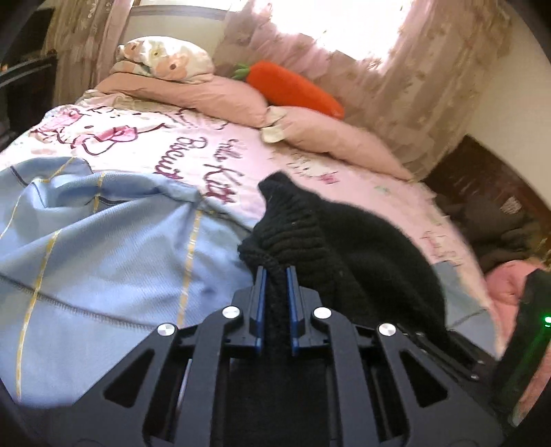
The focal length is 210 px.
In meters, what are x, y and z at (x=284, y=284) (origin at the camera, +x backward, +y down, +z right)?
(-0.126, 0.040, 0.006)

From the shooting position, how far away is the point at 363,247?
19.2 cm

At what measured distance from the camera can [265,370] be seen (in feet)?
0.32

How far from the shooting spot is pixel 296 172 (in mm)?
472

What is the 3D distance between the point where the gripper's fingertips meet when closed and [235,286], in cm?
8.1

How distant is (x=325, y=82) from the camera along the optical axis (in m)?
0.85

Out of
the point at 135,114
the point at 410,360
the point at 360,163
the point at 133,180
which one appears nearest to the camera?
the point at 410,360

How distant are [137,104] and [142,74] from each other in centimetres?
13.0

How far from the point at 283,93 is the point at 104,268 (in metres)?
0.84

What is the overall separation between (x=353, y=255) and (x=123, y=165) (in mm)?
336

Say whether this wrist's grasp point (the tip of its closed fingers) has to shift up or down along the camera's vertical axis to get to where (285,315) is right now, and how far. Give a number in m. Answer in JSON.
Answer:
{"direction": "down", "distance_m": 0.022}

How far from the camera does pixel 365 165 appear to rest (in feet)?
2.32

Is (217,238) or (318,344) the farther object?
(217,238)

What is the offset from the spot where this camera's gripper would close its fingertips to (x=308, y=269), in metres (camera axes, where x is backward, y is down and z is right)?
(-0.009, -0.001, 0.022)

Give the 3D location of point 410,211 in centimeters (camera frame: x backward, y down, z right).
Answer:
(-59.2, -2.4, 44.2)

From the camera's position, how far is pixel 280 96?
75.6 centimetres

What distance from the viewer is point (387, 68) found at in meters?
0.77

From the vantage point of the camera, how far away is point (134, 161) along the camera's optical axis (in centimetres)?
27.7

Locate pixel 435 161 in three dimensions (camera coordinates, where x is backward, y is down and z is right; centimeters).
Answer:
(-110.1, -39.6, 108.6)

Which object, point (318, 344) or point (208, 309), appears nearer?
point (318, 344)

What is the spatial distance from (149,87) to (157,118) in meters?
0.19

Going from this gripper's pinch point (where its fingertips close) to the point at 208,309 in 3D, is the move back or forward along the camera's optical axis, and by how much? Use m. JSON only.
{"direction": "forward", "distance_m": 0.037}

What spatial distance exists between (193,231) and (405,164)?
131.1 centimetres

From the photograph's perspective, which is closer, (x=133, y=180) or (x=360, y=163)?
(x=133, y=180)

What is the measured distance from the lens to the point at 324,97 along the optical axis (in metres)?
0.82

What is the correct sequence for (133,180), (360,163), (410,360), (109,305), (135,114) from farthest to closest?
(360,163) → (135,114) → (133,180) → (109,305) → (410,360)

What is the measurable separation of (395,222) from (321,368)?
475mm
